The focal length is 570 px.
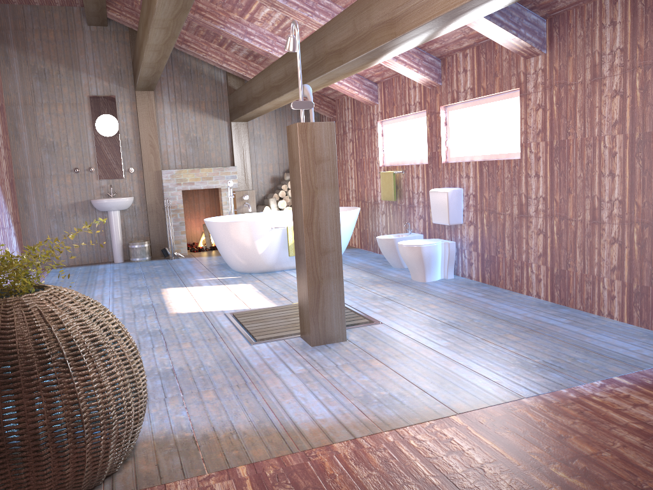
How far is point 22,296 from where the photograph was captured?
218cm

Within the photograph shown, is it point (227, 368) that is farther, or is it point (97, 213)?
point (97, 213)

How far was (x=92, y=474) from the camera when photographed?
84.6 inches

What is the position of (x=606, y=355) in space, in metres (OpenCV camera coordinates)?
(1.64, 0.64, 3.32)

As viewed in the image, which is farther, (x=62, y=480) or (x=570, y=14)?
(x=570, y=14)

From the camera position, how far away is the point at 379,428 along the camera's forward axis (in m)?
2.56

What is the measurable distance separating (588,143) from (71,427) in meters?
3.72

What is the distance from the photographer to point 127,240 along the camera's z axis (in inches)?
334

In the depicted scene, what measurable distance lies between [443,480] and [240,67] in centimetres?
710

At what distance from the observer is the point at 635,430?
7.89 ft

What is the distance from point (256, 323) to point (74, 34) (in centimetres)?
584

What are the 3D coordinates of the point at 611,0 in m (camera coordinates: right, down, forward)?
(1.89, -1.62, 3.75)

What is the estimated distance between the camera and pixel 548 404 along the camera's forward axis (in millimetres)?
2710

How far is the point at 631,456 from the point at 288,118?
25.4 feet

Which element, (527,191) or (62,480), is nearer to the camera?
(62,480)

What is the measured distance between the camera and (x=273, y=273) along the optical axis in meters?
6.64

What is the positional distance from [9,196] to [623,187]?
715 centimetres

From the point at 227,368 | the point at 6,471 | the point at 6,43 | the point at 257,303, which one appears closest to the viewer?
the point at 6,471

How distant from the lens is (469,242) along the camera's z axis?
18.4 feet

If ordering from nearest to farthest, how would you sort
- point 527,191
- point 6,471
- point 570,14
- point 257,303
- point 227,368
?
point 6,471 < point 227,368 < point 570,14 < point 527,191 < point 257,303

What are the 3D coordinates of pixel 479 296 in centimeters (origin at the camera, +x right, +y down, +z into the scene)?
(134, 45, 492)

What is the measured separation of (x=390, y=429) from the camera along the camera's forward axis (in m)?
2.55

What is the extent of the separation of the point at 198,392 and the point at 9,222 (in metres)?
5.46
